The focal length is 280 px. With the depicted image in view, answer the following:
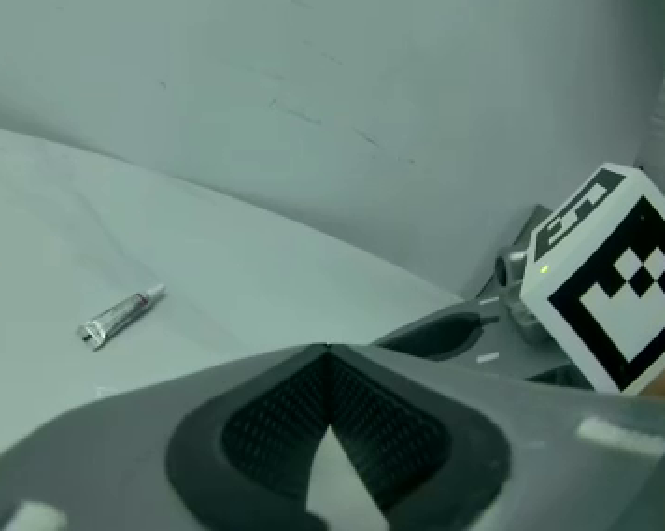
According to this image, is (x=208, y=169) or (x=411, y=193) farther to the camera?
(x=411, y=193)

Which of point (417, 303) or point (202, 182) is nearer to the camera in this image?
point (202, 182)

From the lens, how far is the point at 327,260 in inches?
16.18

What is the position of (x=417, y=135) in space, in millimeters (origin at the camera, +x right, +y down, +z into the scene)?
(166, -243, 487)

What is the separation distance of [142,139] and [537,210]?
105.8 centimetres

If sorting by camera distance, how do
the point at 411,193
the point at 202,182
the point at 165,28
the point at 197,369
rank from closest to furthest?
the point at 197,369 < the point at 165,28 < the point at 202,182 < the point at 411,193

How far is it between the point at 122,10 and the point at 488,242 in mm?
968

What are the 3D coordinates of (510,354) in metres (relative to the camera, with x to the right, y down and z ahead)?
(0.079, 0.042, 0.117)

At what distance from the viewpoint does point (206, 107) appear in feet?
1.092

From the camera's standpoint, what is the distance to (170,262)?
241mm

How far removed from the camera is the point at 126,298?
0.185m

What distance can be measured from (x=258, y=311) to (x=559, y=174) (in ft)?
3.357

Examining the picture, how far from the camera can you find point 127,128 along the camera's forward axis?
1.008ft

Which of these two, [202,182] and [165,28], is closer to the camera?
[165,28]

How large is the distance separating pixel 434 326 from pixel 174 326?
18.1cm

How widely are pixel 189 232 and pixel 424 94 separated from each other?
45.6 cm

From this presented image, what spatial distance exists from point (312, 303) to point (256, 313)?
0.242ft

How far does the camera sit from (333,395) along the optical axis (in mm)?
111

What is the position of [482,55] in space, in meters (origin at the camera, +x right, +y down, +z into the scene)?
(0.310, -0.404, 0.426)

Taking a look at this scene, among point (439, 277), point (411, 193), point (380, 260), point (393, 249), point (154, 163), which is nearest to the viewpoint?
point (154, 163)

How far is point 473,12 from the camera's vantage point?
1.190 ft

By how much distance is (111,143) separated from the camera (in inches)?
12.16

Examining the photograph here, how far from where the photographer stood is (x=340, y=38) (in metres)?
0.335
